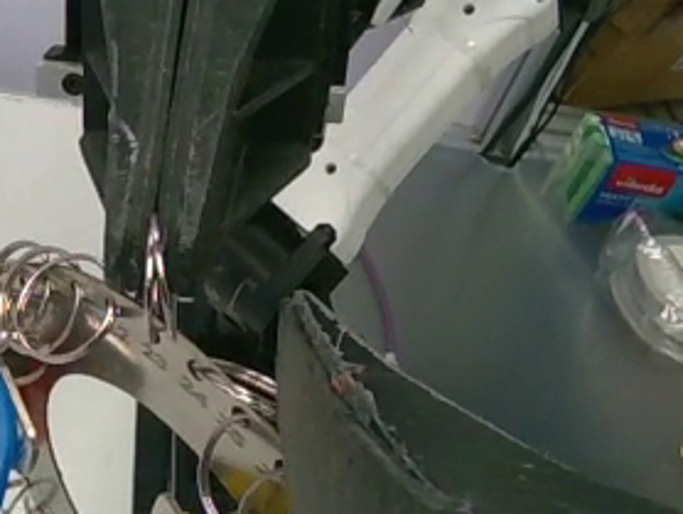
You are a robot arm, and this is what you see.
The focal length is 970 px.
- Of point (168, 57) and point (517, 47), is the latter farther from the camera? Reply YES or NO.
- YES
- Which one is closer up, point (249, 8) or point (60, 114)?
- point (249, 8)
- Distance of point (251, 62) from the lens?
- approximately 21.1 centimetres
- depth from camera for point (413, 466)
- approximately 8.5 centimetres
